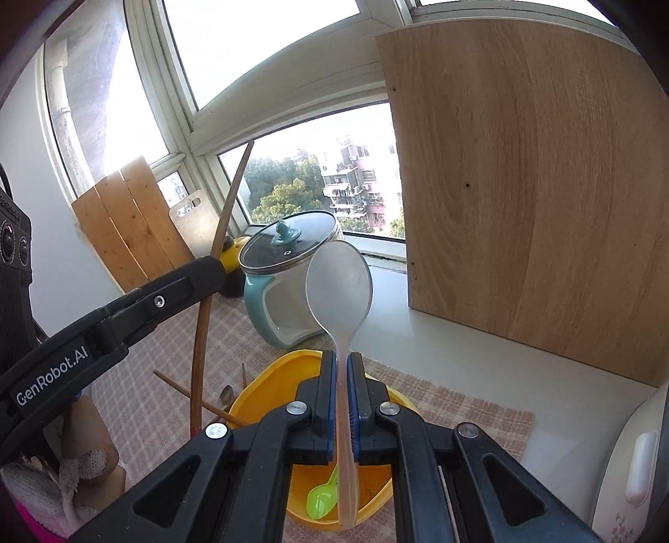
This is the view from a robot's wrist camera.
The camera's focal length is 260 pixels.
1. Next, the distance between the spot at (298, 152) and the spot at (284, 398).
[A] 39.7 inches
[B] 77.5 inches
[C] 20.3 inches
C
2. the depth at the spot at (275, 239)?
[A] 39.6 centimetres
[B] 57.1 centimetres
A
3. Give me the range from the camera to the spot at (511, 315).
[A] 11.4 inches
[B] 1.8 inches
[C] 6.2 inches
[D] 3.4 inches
A
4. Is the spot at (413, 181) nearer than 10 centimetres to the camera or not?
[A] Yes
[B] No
B
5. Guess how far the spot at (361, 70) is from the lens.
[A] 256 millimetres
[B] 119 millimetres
A
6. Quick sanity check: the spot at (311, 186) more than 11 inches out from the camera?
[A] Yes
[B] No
A
